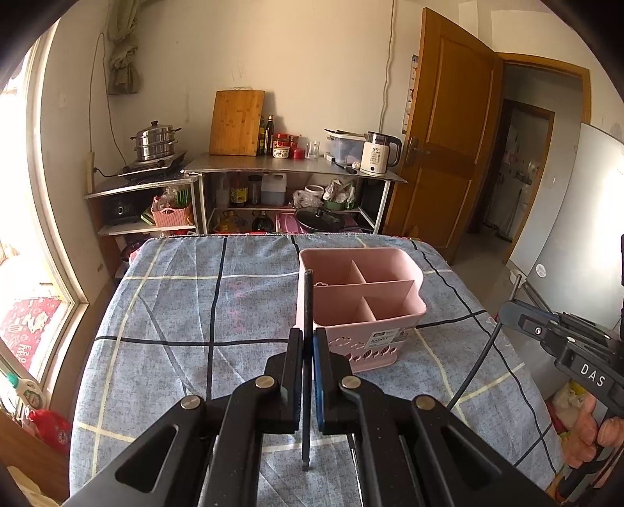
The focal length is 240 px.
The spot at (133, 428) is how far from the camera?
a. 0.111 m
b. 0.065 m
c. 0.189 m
c
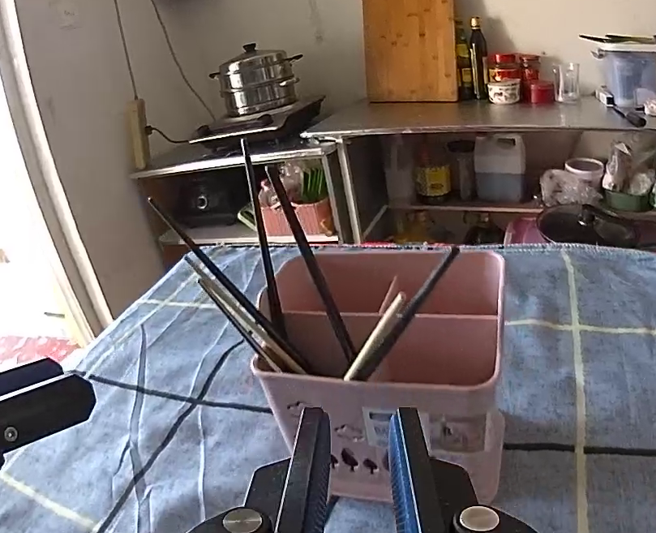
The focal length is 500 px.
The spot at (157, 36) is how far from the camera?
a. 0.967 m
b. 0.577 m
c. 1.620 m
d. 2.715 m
c
